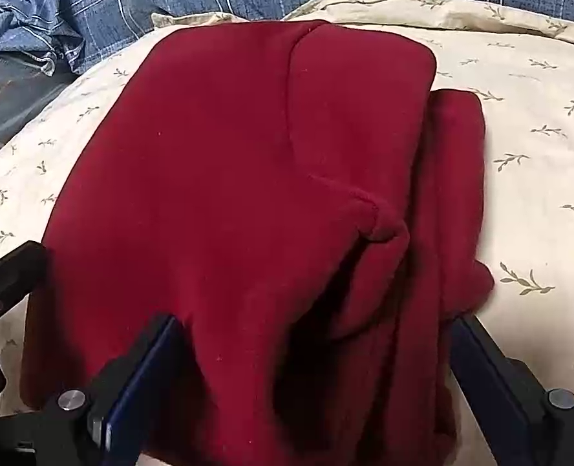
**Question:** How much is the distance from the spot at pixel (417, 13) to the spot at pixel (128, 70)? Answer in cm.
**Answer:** 30.0cm

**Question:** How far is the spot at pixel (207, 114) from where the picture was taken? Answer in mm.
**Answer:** 166mm

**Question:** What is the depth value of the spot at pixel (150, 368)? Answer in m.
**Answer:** 0.087m

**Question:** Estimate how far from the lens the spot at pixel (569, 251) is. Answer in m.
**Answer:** 0.148m

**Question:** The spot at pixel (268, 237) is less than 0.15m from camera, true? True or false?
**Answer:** True

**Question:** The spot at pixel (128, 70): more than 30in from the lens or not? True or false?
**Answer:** False

